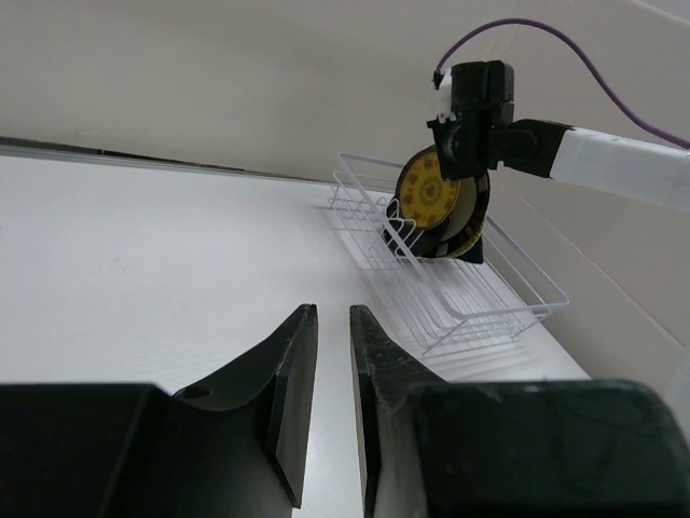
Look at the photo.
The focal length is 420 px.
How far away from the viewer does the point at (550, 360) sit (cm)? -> 78.3 cm, roughly.
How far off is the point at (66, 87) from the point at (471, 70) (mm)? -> About 573 mm apart.
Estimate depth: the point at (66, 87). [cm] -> Close to 61.2 cm.
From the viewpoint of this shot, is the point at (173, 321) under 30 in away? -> yes
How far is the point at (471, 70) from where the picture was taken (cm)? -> It's roughly 49.3 cm from the lens.
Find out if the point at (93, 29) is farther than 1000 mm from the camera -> no
